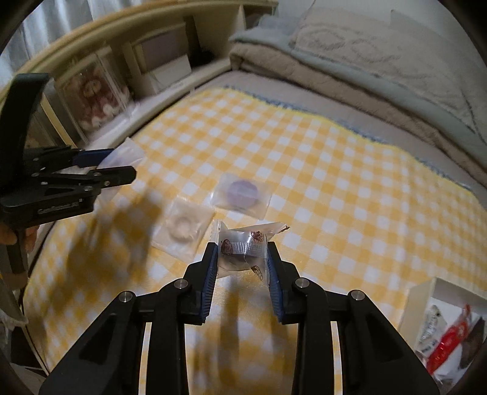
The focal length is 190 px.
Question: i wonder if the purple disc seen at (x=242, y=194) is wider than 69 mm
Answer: Nope

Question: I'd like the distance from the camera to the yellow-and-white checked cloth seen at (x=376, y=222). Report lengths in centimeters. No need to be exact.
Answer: ~21 cm

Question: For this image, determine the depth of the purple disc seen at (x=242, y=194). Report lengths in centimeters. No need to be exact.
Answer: ~25 cm

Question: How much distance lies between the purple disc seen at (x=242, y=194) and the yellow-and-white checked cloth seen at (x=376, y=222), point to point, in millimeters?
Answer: ~197 mm

